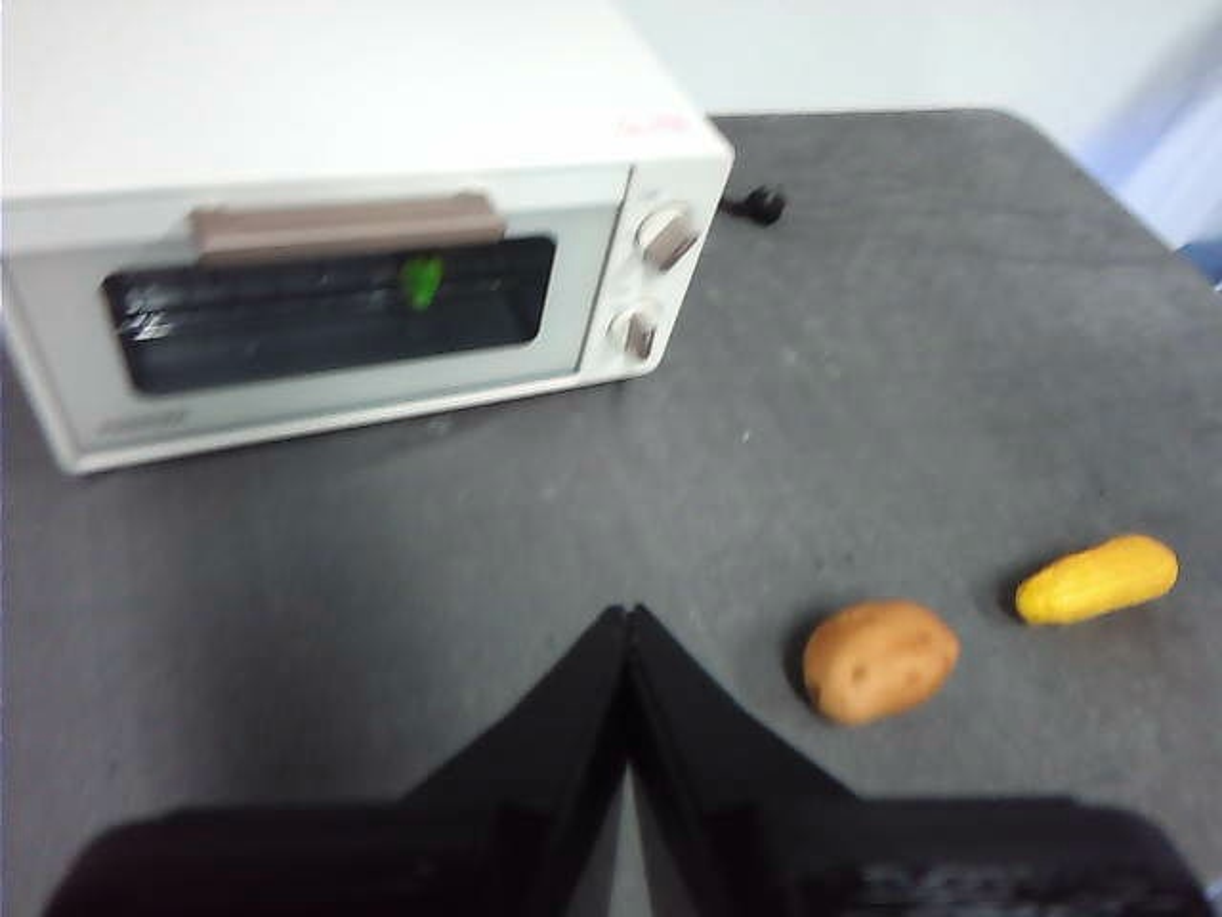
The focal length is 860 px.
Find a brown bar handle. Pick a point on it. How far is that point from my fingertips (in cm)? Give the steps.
Where the fingertips would meet: pixel (632, 668), depth ≈ 12.3 cm
Brown bar handle: pixel (231, 237), depth ≈ 36.3 cm
Ahead = object depth − fingertip depth = 36.3 − 12.3 = 24.0 cm
Right of the fingertips ≈ -16.5 cm
Down from the fingertips ≈ -12.2 cm
Total distance = √(ahead² + right² + down²) = √(24.0² + (-16.5)² + (-12.2)²) = 31.6 cm
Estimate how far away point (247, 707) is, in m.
0.433
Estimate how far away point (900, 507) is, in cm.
62.1
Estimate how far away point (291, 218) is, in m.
0.379
